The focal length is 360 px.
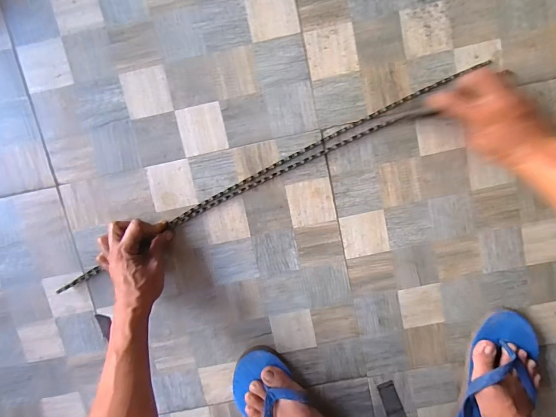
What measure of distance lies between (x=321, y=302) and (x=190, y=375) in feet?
0.791

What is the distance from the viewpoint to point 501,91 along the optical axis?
17.18 inches

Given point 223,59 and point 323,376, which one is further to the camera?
point 323,376

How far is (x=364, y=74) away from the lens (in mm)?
511

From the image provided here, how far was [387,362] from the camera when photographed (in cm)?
58.0

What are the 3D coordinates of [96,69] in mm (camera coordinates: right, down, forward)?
(-253, -195, 508)

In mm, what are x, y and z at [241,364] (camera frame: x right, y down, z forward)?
(-56, 242, 565)

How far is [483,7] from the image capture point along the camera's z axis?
0.496 metres

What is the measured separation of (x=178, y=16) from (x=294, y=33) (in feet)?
0.526

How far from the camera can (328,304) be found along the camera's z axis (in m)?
0.567

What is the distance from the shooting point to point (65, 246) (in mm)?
548

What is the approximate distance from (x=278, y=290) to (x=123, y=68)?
1.287 ft

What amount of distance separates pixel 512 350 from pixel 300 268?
33.9cm

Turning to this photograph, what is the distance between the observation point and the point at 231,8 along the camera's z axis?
49.9 centimetres

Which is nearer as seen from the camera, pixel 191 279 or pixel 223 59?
pixel 223 59

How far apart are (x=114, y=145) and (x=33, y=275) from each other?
242 mm

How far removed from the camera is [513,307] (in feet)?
1.847

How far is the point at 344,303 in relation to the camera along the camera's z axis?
56.7cm

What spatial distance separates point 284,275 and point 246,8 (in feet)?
1.261

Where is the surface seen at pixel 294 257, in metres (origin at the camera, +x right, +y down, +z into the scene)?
(0.025, 0.075, 0.554)
